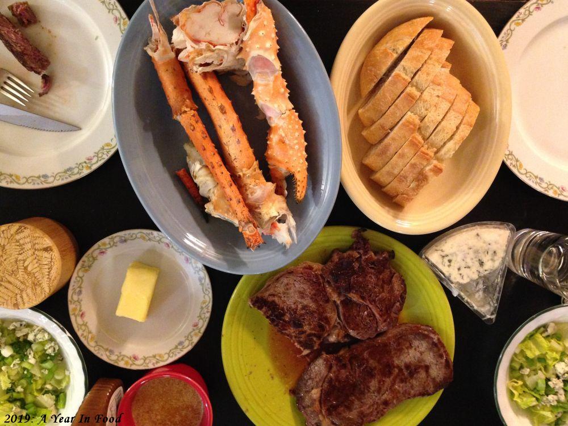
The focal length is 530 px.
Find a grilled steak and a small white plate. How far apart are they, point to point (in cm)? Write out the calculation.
Grilled steak: pixel (334, 294), depth ≈ 61.8 cm
Small white plate: pixel (165, 305), depth ≈ 63.5 cm
Difference across the image ≈ 20.1 cm
Depth difference = 63.5 − 61.8 = 1.7 cm
Straight-line distance = √(difference across the image² + depth difference²) = √(20.1² + 1.7²) = 20.2 cm
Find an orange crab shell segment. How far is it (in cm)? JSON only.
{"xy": [288, 153], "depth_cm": 51.0}
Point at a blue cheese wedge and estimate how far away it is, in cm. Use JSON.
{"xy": [473, 264], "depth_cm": 62.4}
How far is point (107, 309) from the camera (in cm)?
63.5
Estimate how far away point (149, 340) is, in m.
0.636
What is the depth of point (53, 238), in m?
0.581
